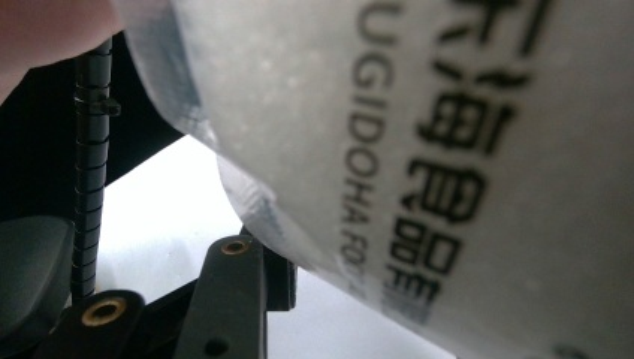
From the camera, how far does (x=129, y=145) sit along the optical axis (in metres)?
0.38

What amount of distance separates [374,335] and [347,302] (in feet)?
0.08

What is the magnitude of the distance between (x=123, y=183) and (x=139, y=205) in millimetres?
53

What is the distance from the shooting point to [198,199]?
30.0 centimetres

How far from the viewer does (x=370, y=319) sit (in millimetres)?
190

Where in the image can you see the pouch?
[449,150]

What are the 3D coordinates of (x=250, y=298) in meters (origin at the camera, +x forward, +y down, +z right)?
(0.067, 0.025, -0.014)

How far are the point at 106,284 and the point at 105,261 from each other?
2.7 cm

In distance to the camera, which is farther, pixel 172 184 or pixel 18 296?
pixel 172 184

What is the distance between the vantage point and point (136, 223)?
0.30 m

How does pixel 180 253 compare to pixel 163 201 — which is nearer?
pixel 180 253

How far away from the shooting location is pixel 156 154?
370 mm

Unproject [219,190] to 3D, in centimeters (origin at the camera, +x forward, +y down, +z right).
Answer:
(29.9, 1.1, -9.0)

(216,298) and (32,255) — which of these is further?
(32,255)

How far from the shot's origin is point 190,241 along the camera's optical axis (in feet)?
0.88

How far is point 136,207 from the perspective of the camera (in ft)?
1.04

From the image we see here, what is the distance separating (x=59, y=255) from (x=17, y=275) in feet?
0.06

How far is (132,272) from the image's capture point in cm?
26.4
